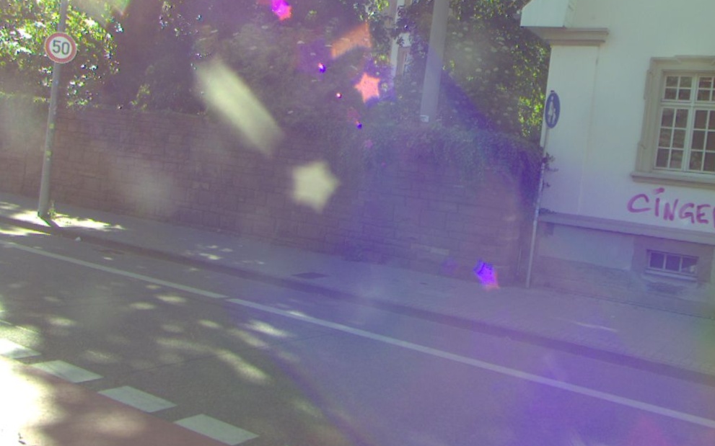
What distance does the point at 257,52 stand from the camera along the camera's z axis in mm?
15044

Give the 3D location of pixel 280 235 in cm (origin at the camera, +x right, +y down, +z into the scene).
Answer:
(-153, 22, 1438)

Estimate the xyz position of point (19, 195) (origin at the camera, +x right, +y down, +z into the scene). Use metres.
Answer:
(-8.77, -0.71, 19.04)

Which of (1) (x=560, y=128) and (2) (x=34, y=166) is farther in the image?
(2) (x=34, y=166)

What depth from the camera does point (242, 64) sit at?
49.1 ft

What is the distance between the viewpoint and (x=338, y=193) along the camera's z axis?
13453 mm

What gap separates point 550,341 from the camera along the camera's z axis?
829 cm

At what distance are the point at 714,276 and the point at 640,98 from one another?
2.99 metres

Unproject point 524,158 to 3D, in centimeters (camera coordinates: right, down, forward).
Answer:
(280, -104, 1178)

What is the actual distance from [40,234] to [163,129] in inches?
151

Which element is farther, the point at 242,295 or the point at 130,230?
the point at 130,230

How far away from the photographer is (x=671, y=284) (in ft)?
36.3

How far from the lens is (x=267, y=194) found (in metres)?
14.5

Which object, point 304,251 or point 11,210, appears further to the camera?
point 11,210

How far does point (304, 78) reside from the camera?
579 inches

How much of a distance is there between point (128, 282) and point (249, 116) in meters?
5.96

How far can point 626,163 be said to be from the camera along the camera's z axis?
37.9ft

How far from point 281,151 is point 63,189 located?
22.5ft

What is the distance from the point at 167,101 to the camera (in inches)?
684

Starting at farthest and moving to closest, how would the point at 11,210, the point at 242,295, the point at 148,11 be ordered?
the point at 148,11 > the point at 11,210 > the point at 242,295

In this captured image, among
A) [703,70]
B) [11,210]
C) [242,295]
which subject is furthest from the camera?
[11,210]

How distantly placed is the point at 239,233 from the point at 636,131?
8.00m

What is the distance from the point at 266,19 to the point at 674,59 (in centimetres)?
969
